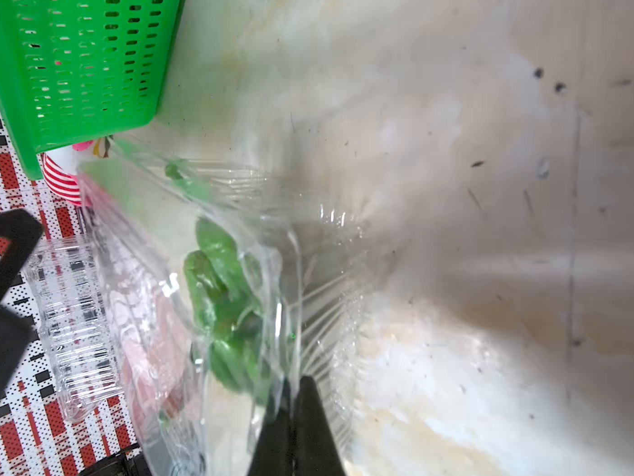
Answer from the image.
**distance from camera to pixel (609, 293)?**
~7.9 cm.

**Tell me by how much pixel (394, 176) is farther from the camera than pixel (469, 62).**
~2.3 cm.

**Range to pixel (27, 458)?**
~55.7 cm.

**Is pixel (443, 336) less than 23 cm from the camera? Answer yes or no.**
Yes.

**Work out how far pixel (547, 318) is from the camera's viewpoint.**
~8.9 cm.

**Work out how far pixel (491, 45) is from the camera's viewpoint.**
~8.3 cm.

**Could you work out the distance between pixel (547, 318) and pixel (443, 336)?**
~3.1 cm.

